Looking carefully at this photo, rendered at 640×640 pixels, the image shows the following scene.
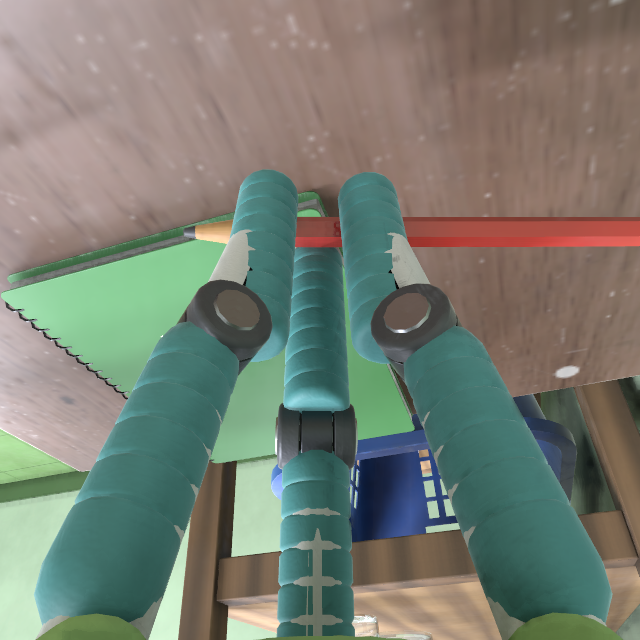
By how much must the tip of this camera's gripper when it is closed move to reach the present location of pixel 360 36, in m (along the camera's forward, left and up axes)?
(0.041, -0.013, 0.070)

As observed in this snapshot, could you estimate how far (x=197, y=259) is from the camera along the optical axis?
0.23m

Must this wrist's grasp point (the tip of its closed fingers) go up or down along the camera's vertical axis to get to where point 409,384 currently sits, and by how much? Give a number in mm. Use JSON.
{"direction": "down", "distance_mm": 28}

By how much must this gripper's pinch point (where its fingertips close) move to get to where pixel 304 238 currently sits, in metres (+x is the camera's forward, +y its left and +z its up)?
(0.006, 0.003, 0.003)

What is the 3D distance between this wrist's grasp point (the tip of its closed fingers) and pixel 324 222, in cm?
0.9

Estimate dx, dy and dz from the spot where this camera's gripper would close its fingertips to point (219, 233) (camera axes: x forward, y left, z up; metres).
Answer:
(0.005, 0.024, 0.004)

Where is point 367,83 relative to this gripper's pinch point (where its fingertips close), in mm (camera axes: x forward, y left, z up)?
(53, -16, 60)

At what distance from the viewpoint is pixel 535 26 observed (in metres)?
0.17

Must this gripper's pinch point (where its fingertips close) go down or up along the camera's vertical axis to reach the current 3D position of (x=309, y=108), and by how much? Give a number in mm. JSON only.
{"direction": "up", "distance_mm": 55}

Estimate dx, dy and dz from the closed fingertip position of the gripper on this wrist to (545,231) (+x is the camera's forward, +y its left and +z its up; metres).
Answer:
(0.009, -0.057, 0.005)

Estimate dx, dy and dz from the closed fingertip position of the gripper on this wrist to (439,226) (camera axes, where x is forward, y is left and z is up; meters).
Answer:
(0.008, -0.030, 0.006)

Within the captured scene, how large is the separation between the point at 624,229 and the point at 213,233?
103 millimetres

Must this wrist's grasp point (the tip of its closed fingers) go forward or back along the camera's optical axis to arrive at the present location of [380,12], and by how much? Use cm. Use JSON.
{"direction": "forward", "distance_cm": 3.5}

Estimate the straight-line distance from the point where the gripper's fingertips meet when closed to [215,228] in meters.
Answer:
0.03

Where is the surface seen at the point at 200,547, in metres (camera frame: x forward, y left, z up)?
(0.567, 0.123, -0.234)

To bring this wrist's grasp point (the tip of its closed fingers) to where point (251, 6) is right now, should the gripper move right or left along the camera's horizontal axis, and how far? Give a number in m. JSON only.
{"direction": "left", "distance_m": 0.019}

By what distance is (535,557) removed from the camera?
0.06 m

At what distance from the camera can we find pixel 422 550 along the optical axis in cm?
50.3
